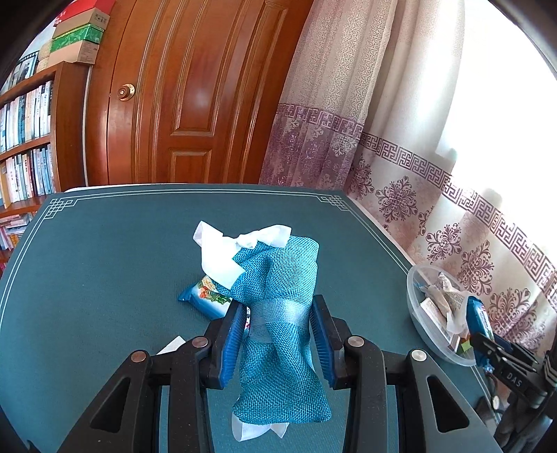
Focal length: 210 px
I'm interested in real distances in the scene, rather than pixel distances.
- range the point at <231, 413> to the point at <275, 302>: 14cm
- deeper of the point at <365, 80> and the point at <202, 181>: the point at <202, 181>
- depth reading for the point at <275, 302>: 10cm
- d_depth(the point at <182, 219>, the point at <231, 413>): 18cm
